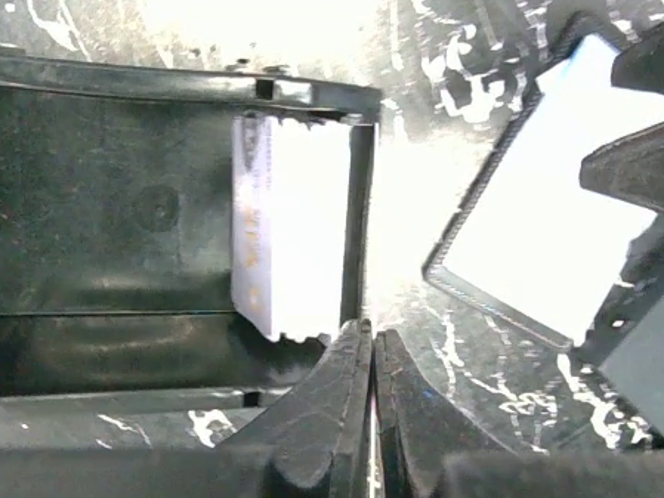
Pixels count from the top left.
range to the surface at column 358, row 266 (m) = 0.256
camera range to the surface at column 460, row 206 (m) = 0.324
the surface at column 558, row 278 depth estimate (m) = 0.348
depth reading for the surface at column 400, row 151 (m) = 0.309
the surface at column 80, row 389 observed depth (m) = 0.233
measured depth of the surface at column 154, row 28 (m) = 0.271
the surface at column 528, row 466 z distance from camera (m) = 0.032
